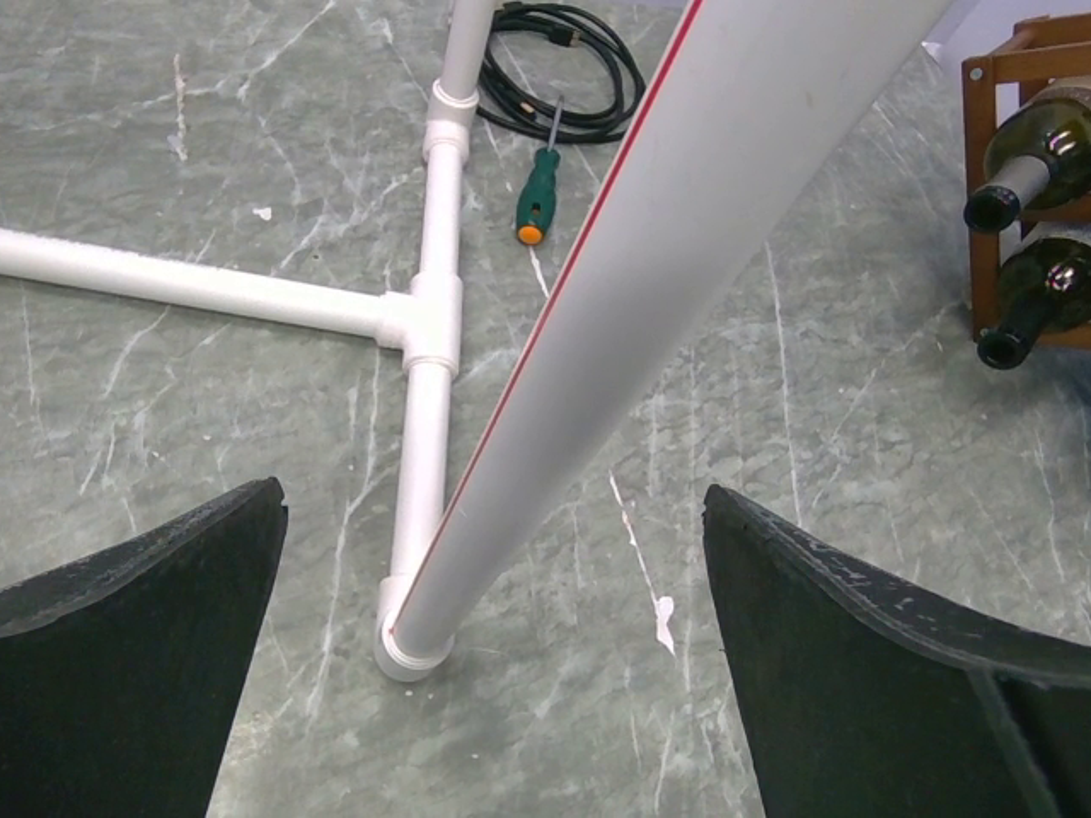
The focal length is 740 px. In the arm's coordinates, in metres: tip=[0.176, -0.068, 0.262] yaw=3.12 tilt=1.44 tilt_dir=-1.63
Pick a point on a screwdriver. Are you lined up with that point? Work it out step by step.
Screwdriver: pixel (541, 196)
Spot straight below the gripper: (360, 709)
Offset right in the image ≈ 0.083 m
Offset up in the image ≈ 0.346 m
Image right, in the arm's axes = (cos(yaw), sin(yaw)) = (cos(3.12), sin(3.12)) = (-1.000, 0.022)
Image up, in the arm's axes = (-sin(yaw), cos(yaw)) = (-0.022, -1.000)
Move = offset right × image right + offset up × image up = 0.083 × (-1.000, 0.022) + 0.346 × (-0.022, -1.000) = (-0.091, -0.344) m
Target = tip + move = (0.176, -0.068) + (-0.091, -0.344) = (0.085, -0.412) m
Distance to move = √((-0.091)² + (-0.344)²) = 0.356 m
Lined up (within 0.02 m)? 0.356 ≥ 0.02, so no
